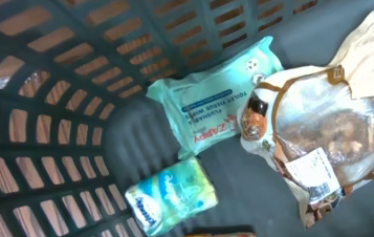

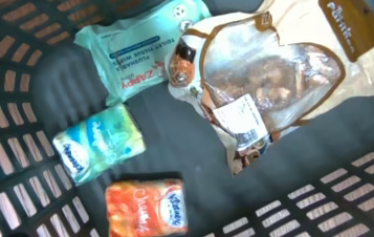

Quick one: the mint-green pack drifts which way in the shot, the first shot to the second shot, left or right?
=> left
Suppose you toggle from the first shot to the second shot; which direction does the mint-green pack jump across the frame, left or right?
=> left
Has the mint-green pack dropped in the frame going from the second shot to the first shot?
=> yes
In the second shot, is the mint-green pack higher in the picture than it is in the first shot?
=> yes
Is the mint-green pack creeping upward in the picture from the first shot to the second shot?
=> yes
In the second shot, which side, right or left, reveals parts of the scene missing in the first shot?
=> right
